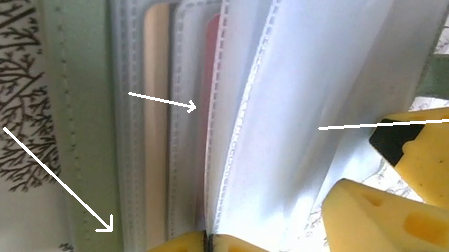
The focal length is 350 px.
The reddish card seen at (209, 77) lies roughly 4.6 cm from the fingertips.
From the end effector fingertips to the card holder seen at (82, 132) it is 4.6 cm.
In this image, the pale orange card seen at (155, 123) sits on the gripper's left.
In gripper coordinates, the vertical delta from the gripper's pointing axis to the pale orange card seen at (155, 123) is 3.6 cm up.
